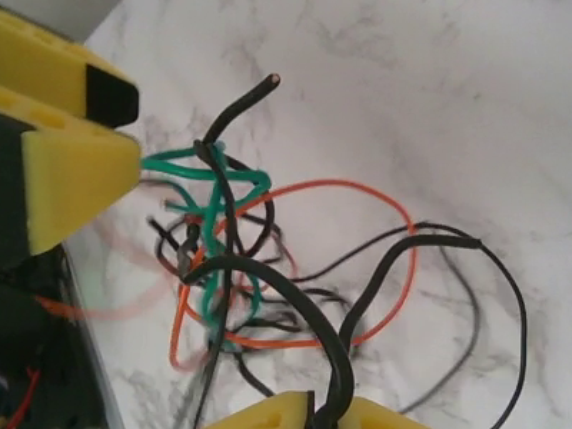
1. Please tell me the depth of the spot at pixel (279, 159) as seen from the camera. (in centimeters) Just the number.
35.4
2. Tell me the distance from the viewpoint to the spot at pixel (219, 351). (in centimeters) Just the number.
32.0
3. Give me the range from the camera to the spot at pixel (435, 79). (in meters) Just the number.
0.308
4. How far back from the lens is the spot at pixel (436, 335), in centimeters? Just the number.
25.8
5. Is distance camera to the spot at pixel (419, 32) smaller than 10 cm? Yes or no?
no
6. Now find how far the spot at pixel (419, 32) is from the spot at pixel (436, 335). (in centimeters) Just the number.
17.7
